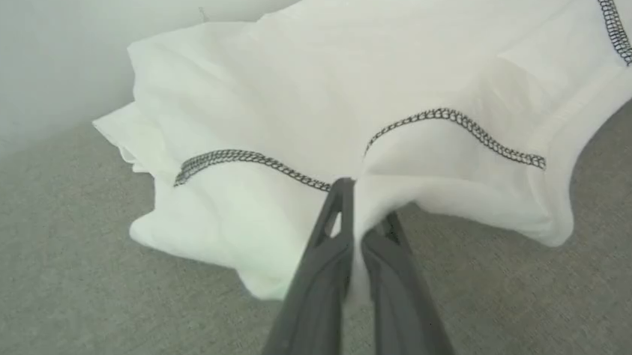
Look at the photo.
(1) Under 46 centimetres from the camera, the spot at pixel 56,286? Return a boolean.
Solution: true
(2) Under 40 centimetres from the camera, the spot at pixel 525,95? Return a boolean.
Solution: true
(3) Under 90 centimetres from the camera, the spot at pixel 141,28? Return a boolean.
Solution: true
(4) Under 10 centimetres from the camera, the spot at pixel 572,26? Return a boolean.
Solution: false
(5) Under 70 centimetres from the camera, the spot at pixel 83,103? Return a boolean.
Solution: true
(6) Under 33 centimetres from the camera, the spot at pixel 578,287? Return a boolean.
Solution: true
